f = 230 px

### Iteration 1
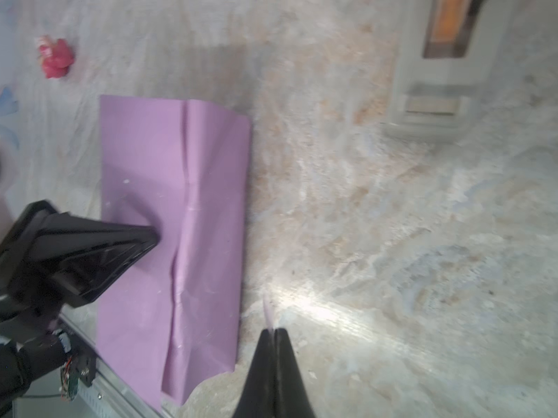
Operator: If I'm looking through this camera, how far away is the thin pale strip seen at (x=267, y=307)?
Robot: approx. 0.253 meters
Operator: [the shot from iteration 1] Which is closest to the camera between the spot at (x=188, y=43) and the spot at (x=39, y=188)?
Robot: the spot at (x=188, y=43)
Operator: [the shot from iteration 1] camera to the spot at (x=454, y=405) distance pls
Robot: approx. 0.186 meters

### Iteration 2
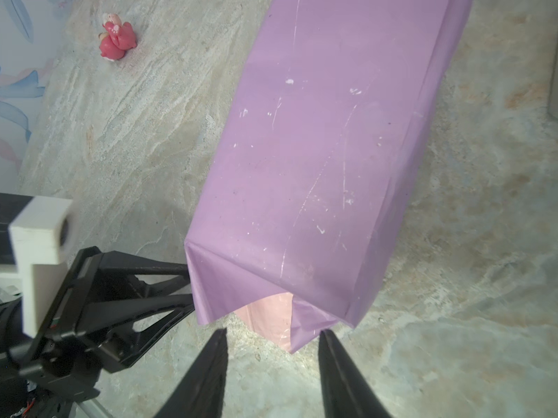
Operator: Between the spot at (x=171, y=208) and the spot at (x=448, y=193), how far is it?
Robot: approx. 0.293 meters
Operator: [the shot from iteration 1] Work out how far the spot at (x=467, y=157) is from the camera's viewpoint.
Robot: approx. 0.170 meters

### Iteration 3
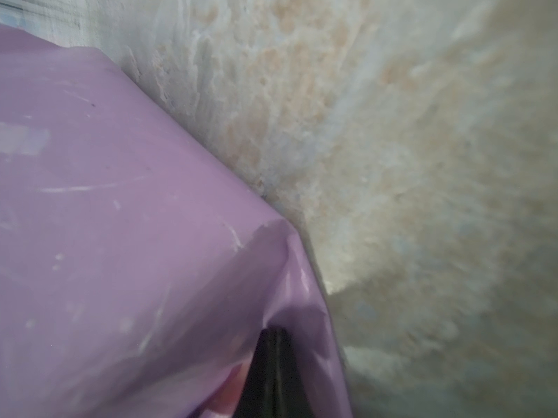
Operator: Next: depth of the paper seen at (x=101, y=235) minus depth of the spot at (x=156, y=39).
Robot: approx. -0.063 meters
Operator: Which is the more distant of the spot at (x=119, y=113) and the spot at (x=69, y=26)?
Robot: the spot at (x=69, y=26)
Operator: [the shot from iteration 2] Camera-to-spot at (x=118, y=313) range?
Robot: approx. 0.169 meters

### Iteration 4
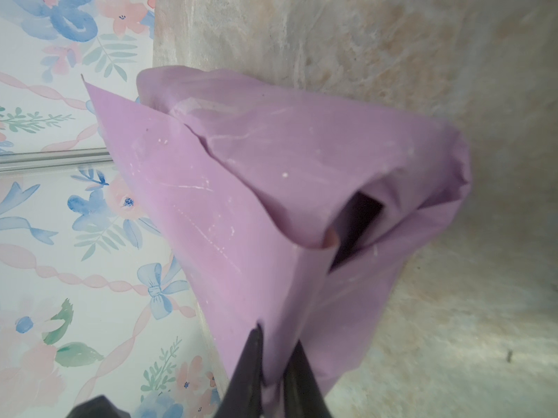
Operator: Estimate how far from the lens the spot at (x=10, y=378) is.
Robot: approx. 0.453 meters
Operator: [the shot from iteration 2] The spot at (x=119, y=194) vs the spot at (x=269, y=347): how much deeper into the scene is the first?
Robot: approx. 0.110 meters
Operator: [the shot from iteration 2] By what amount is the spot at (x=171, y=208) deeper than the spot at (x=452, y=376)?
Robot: approx. 0.120 meters
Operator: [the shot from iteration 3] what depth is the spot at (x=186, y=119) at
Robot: approx. 0.117 meters
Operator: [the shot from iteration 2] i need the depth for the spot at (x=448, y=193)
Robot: approx. 0.193 meters
